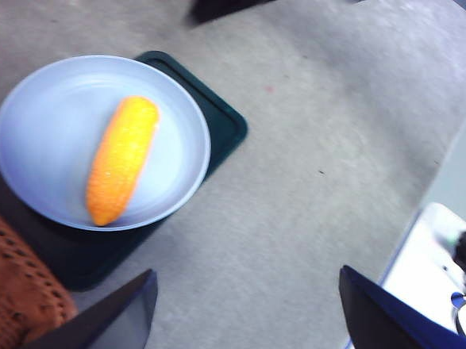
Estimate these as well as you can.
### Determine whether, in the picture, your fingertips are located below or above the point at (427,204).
Below.

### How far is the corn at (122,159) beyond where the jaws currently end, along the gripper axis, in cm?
23.6 cm.

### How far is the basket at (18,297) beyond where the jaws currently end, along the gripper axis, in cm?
13.7 cm.

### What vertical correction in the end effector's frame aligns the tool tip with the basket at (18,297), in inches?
Down: 4.4 in.

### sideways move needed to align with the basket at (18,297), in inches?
Left: 7.3 in.

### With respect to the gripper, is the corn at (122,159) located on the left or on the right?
Left.

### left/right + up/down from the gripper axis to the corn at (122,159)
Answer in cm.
Left: 12.5 cm / down: 2.3 cm.

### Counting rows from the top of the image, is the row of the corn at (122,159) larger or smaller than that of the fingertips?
Smaller.

